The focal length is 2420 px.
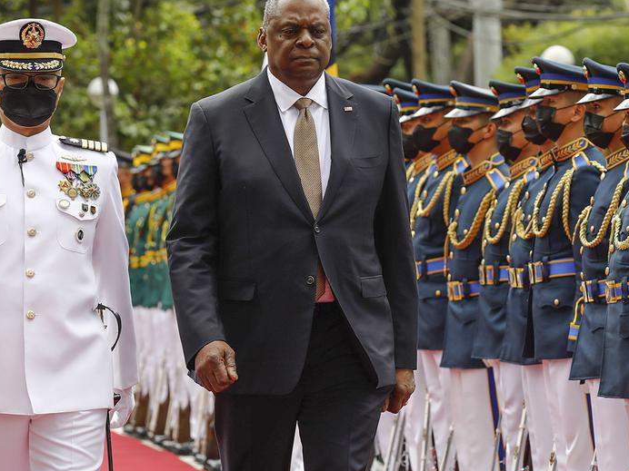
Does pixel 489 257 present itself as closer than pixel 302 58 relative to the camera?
No

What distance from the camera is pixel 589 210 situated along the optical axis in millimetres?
10115

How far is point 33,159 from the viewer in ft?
26.4

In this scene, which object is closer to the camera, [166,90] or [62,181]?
[62,181]

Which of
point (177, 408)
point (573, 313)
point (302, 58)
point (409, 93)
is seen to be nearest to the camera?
point (302, 58)

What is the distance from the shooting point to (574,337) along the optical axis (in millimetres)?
10167

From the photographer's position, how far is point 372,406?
7.15 metres

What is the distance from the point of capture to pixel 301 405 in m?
7.22

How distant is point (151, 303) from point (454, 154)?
268 inches

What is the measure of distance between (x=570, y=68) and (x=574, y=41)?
27.7 metres

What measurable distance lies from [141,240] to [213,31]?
1809 cm

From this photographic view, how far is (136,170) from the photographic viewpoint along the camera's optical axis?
21.1 meters

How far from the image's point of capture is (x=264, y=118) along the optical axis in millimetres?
7289

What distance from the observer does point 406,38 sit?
4369 cm

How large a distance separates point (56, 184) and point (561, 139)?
3.50 meters

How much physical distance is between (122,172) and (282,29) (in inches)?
633

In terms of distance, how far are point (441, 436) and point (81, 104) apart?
77.6 ft

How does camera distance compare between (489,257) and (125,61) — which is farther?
(125,61)

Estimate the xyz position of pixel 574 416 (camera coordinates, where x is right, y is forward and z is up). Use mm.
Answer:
(1116, 10390, -778)

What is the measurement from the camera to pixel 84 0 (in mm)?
36968

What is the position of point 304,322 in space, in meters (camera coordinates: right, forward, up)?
(-0.03, 7.02, -0.25)

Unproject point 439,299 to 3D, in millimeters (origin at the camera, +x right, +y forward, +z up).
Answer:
(649, 12545, -335)

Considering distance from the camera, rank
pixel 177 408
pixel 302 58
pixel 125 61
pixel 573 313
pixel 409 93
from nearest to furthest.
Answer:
pixel 302 58 < pixel 573 313 < pixel 409 93 < pixel 177 408 < pixel 125 61
